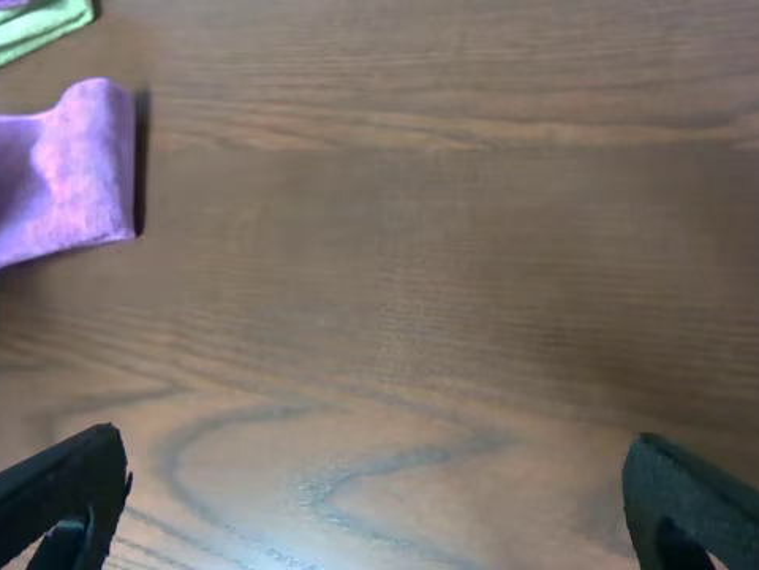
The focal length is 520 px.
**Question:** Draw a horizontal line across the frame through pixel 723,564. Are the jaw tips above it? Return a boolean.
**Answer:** true

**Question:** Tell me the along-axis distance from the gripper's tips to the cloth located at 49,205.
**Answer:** about 279 millimeters

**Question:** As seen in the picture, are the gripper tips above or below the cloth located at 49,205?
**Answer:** below

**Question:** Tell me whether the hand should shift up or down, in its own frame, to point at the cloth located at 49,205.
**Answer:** down

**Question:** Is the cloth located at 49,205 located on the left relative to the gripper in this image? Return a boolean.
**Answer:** true

